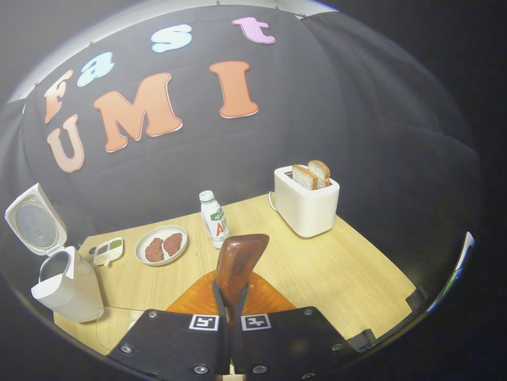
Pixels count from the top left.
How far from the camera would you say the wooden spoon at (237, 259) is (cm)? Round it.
about 9 centimetres

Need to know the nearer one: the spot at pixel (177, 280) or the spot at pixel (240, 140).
the spot at pixel (177, 280)

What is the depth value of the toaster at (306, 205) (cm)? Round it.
about 39 centimetres

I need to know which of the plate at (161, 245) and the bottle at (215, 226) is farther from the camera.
the plate

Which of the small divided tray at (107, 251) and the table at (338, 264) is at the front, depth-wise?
the table

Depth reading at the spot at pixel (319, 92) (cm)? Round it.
about 63 centimetres

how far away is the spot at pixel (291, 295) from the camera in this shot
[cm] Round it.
about 29 centimetres

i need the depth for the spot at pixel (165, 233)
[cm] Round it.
about 53 centimetres

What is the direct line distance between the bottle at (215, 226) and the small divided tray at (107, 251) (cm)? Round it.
about 50 centimetres

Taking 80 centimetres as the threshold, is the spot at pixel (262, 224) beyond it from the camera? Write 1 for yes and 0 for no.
0

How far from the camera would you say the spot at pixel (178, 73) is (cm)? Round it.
about 45 centimetres

